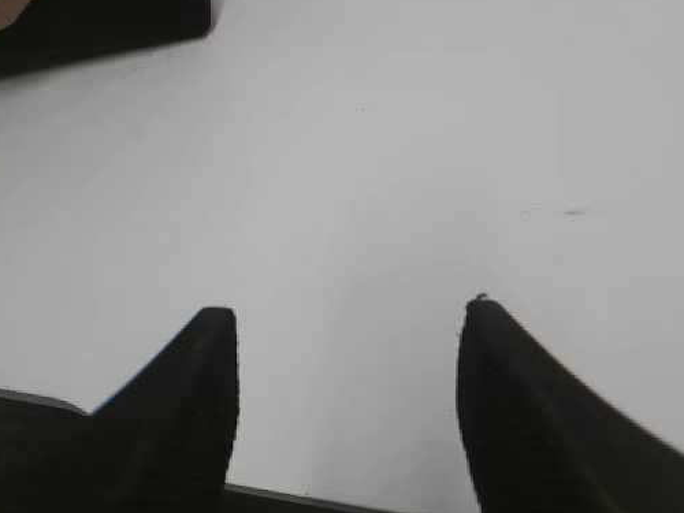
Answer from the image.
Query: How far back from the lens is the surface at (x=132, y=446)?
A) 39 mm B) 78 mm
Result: B) 78 mm
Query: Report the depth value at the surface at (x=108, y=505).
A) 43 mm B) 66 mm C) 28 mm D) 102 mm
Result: B) 66 mm
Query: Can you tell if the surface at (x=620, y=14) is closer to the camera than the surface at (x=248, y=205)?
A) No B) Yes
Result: A) No
